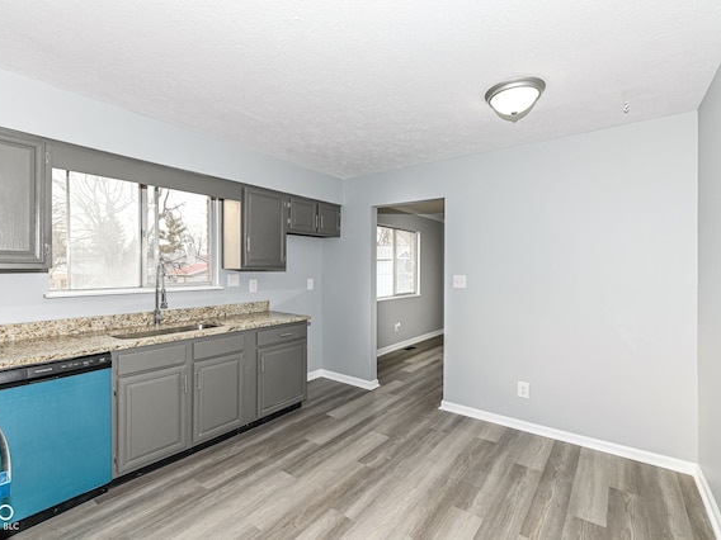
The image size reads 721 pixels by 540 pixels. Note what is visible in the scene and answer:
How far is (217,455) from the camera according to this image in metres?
2.79

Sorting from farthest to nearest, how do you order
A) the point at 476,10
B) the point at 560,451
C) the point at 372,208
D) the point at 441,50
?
the point at 372,208 > the point at 560,451 > the point at 441,50 > the point at 476,10

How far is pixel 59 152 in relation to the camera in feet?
7.72

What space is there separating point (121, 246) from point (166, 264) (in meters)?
0.38

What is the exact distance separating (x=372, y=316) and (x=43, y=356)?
115 inches

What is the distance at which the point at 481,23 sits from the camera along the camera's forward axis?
1.65m

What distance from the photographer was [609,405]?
111 inches

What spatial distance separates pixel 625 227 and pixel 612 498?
6.01ft

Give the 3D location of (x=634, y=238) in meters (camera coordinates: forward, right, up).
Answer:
(2.72, 2.01, 0.23)

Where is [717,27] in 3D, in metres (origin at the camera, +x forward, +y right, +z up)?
(1.64, 1.59, 1.08)

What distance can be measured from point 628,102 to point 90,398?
3772 millimetres

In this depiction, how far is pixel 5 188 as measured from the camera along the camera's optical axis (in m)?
2.14

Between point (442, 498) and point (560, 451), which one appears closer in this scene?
point (442, 498)

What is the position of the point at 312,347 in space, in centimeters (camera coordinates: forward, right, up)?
(465, -58, -96)

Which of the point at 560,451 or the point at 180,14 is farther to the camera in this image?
the point at 560,451

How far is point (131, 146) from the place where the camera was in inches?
105

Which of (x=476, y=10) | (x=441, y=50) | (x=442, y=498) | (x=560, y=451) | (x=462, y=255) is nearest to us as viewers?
(x=476, y=10)

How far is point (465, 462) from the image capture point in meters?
2.71

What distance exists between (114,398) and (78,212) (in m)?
1.40

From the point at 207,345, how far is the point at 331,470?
1273 mm

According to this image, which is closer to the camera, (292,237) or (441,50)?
(441,50)

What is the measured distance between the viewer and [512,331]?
10.7 ft

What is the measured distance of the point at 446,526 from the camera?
80.7 inches
